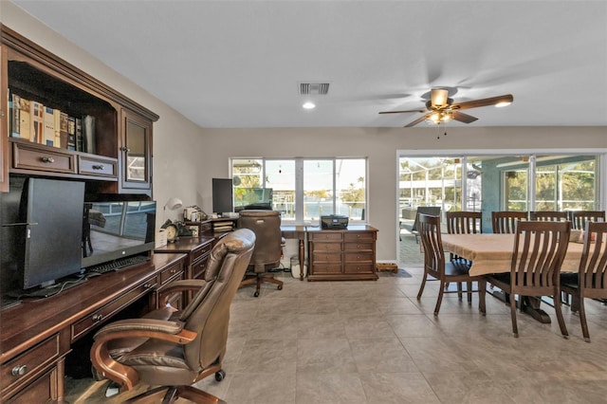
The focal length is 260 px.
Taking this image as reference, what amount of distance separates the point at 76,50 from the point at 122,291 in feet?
6.36

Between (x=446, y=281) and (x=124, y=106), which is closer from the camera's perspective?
(x=124, y=106)

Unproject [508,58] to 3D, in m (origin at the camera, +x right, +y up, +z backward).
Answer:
(1.77, 1.24, -2.22)

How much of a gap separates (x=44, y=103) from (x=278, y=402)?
239 centimetres

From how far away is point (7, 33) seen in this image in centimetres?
111

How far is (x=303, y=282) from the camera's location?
154 inches

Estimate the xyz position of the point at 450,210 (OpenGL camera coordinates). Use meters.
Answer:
(2.68, -0.15, -4.70)

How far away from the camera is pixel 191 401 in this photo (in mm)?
1634

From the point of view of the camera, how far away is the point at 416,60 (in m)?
2.25

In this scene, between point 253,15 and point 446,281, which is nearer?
point 253,15

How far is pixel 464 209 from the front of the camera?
472 centimetres

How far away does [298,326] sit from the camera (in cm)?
257

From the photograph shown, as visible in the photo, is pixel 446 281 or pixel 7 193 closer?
pixel 7 193

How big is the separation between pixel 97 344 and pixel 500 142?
589 cm

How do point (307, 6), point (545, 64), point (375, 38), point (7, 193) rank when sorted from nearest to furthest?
point (7, 193) → point (307, 6) → point (375, 38) → point (545, 64)

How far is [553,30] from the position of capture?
186cm

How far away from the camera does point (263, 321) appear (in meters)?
2.67

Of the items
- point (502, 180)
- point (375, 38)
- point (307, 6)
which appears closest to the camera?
point (307, 6)

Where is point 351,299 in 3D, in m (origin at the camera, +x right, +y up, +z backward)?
(0.60, -1.23, -3.24)

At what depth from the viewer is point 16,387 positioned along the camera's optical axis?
93 centimetres

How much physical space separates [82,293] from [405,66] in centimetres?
294

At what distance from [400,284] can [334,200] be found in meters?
1.81

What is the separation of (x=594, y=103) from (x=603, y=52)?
1.83m
